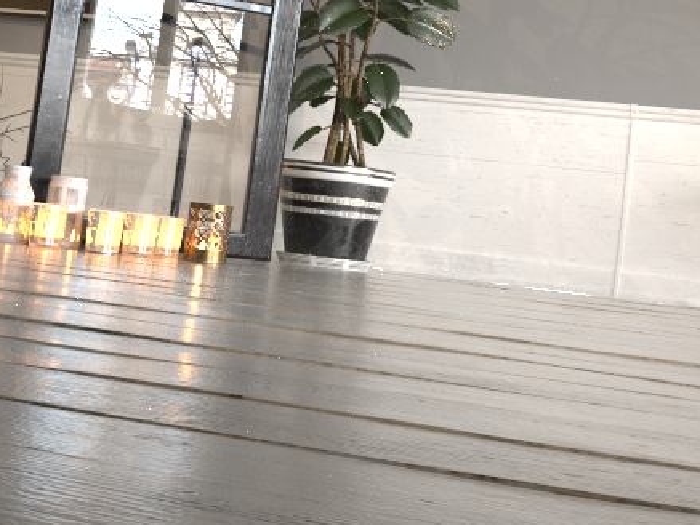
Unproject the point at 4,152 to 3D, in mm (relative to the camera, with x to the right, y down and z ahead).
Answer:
(-1227, -396, 5157)

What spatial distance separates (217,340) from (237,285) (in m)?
1.09

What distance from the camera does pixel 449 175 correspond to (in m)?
4.55

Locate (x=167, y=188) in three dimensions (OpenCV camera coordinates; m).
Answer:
(-0.46, -0.19, 3.62)

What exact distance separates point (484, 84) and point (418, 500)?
3.86 meters

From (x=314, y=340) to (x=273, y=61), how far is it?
2148 millimetres

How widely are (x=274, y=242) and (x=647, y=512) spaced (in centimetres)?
400

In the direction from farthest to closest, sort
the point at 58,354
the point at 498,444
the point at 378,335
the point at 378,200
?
the point at 378,200 > the point at 378,335 > the point at 58,354 > the point at 498,444

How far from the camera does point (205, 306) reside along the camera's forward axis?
75.9 inches

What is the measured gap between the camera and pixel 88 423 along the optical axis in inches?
34.8

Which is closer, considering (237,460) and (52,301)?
(237,460)

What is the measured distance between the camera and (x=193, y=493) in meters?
0.68

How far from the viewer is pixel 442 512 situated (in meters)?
0.72

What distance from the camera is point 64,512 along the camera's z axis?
62cm

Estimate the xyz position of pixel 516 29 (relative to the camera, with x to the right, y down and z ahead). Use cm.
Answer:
(53, -74, 448)

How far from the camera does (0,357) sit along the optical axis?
3.82ft

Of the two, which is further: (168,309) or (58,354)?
(168,309)

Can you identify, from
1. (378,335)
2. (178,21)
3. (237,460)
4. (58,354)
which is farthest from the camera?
(178,21)

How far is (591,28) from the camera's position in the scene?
439cm

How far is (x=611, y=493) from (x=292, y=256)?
3.31m

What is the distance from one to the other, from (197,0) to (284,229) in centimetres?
83

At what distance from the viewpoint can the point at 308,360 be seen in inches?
54.6

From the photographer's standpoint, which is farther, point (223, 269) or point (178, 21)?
point (178, 21)
